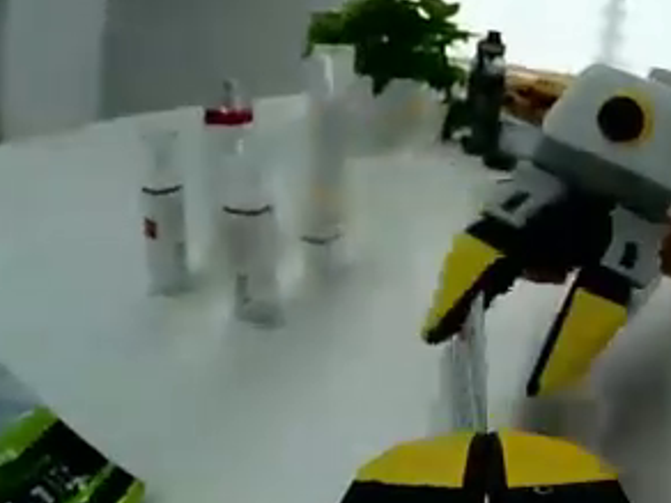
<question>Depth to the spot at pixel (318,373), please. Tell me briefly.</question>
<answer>That's 293 mm.</answer>
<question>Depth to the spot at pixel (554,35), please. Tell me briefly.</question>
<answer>That's 1906 mm.</answer>
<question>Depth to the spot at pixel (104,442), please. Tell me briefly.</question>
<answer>That's 224 mm.</answer>
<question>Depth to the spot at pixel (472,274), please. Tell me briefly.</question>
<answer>That's 215 mm.</answer>
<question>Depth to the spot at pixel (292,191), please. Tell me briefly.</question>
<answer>That's 626 mm.</answer>
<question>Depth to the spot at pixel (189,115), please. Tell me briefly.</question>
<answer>That's 1138 mm.</answer>
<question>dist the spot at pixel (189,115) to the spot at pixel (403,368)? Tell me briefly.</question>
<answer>Roughly 1013 mm in a straight line.</answer>
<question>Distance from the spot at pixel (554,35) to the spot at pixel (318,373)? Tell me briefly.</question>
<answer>Looks like 2169 mm.</answer>
